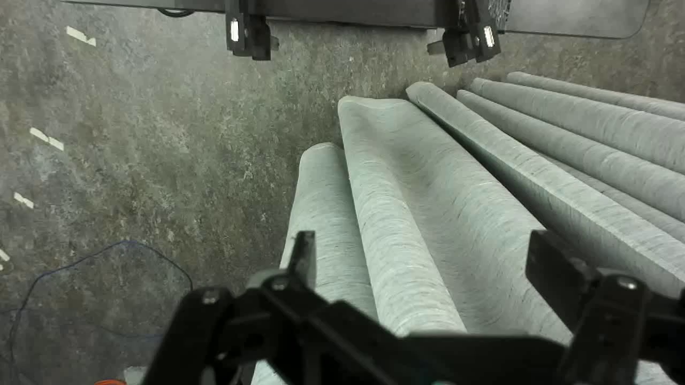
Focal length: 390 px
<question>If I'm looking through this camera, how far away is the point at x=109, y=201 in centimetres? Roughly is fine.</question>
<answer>144 cm</answer>
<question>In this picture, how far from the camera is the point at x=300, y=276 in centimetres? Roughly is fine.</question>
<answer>13 cm</answer>
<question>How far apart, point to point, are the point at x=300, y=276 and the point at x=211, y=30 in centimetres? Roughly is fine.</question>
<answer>128 cm</answer>
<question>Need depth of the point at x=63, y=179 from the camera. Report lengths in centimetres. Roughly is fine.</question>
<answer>142 cm</answer>
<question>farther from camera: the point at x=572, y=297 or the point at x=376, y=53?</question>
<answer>The point at x=376, y=53</answer>
